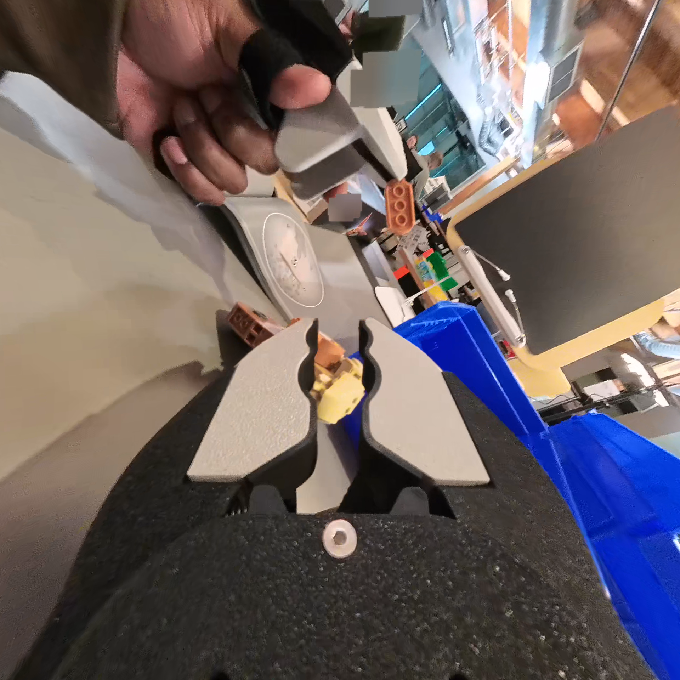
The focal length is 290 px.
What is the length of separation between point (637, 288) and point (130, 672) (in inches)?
27.55

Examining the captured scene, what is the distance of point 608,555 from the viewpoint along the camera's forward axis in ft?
0.772

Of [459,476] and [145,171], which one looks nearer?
[459,476]

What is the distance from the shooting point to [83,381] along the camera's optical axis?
0.433ft

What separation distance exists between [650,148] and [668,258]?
19.8 cm

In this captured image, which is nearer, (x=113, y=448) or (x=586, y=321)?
(x=113, y=448)

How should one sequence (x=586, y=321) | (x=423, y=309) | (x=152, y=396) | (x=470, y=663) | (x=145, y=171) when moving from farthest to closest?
(x=423, y=309) > (x=586, y=321) > (x=145, y=171) > (x=152, y=396) > (x=470, y=663)

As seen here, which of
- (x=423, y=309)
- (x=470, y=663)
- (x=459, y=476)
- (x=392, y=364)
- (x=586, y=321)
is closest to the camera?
(x=470, y=663)

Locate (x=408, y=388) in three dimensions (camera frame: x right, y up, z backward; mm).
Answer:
(21, -15, -88)

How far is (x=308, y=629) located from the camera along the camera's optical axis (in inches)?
1.58

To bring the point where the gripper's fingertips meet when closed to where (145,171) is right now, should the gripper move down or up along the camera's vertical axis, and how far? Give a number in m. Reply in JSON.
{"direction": "up", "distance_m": 0.125}

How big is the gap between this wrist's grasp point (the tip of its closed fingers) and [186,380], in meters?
0.100

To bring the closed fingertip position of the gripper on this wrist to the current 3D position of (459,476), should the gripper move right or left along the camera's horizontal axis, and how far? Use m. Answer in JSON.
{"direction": "right", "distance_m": 0.027}

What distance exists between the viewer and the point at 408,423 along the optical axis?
0.077m

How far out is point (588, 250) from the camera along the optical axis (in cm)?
49.6

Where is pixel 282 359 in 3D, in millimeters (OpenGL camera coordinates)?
(-20, -7, -99)

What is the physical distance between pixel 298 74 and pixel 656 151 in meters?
0.709

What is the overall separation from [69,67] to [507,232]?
589 mm

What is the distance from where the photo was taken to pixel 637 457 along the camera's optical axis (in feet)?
0.993

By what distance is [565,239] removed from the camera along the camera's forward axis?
504 mm

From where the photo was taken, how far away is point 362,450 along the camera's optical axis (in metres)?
0.077

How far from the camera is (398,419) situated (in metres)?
0.078

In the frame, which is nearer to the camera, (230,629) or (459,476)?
(230,629)

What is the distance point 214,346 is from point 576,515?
0.320 m

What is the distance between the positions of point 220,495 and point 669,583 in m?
0.347

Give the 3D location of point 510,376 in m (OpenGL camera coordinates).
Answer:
(0.257, -0.055, -0.428)

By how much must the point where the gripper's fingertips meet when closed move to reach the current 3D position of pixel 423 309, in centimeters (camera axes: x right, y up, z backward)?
(53.9, 19.0, -170.5)
